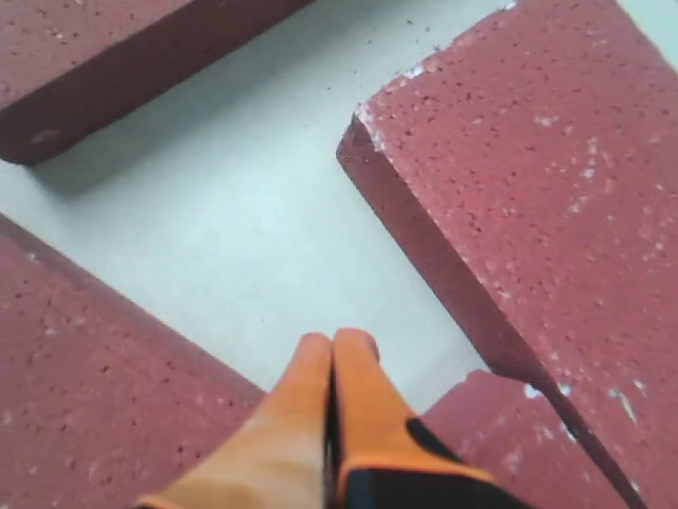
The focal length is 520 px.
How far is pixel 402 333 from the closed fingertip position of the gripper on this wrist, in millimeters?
102

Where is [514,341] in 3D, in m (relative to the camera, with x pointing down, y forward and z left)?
(0.037, 0.180, -0.061)

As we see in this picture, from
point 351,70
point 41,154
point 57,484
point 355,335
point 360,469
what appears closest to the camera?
point 360,469

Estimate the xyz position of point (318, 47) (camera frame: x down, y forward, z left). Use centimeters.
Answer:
(-8.4, 23.6, 0.8)

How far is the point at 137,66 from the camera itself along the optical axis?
0.190 m

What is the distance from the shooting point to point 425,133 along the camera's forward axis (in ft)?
0.602

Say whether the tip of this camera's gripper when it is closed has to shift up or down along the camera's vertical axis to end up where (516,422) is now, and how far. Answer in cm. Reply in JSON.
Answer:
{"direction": "down", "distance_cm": 2.9}

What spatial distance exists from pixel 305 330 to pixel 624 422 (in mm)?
116

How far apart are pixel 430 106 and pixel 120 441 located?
14.6 centimetres

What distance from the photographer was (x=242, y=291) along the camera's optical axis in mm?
212

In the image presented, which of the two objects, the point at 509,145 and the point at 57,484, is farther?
the point at 509,145

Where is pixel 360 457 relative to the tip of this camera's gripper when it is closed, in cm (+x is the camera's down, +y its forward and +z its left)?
(-0.2, -5.0, -0.4)

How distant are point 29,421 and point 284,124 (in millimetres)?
143

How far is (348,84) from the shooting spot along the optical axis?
0.235m

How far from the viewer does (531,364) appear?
178 millimetres

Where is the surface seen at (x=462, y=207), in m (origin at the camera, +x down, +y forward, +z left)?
(-0.009, 0.180, -0.043)

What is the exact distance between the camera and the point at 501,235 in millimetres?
179

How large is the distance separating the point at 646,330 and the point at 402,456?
14.7cm

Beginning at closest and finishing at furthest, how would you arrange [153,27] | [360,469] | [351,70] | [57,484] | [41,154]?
[360,469] → [57,484] → [153,27] → [41,154] → [351,70]

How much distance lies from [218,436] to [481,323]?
101mm

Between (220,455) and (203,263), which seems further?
(203,263)

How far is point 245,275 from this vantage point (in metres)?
0.213

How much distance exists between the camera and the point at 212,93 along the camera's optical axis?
22.5cm

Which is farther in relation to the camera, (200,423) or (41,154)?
(41,154)

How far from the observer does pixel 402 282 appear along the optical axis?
0.728ft

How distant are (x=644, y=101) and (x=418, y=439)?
181mm

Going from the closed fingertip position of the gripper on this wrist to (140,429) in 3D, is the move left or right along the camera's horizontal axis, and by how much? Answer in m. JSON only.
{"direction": "left", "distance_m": 0.056}
